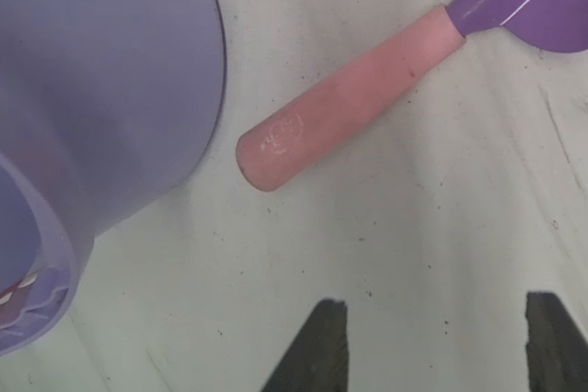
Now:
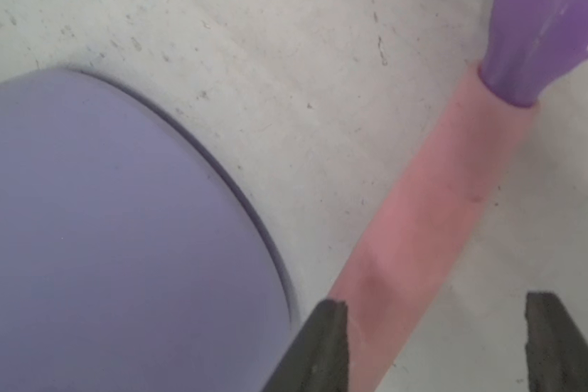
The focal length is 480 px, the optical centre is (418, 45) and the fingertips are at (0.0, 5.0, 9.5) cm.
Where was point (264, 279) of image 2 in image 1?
[212, 100]
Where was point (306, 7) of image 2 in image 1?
out of view
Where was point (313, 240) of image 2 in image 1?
[261, 91]
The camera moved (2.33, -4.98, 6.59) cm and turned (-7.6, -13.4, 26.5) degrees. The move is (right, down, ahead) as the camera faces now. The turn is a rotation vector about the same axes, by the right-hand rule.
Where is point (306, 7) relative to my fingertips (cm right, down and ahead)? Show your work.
Same point in image 1: out of view, so can't triangulate
Depth by eye: about 11.6 cm
Right of the camera = (x - centre x) * depth / focal length = (306 - 418) * 11.6 / 480 = -2.7 cm
Down from the camera = (y - centre y) * depth / focal length = (7 - 45) * 11.6 / 480 = -0.9 cm
From the fingertips = (right, down, depth) - fingertips = (-2.7, -0.9, 11.6) - (0.0, 5.0, 9.5) = (-2.7, -5.9, 2.1) cm
Between the fingers? no
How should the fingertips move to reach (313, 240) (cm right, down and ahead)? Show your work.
Same point in image 1: (261, 91)
Lens distortion: small
With the camera's turn undone = (261, 91) rotated by (7.6, 13.4, -26.5) degrees = (396, 65)
Parallax in y = 65 - 240 = -175 px
Pixels from centre = 65 - 45 = 20 px
Depth = (focal length * move down - pixels from centre * move ahead) / parallax = (480 * (-4.98) - 20 * 6.59) / (-175) = (-2390.4 - 131.8) / (-175) = -2522.2 / (-175) = 14.4 cm
Right of the camera: about -3.2 cm
Down from the camera: about 5.5 cm
From the fingertips = (right, down, depth) - fingertips = (-3.2, 5.5, 14.4) - (0.0, 5.0, 9.5) = (-3.2, 0.5, 4.9) cm
Between the fingers? no
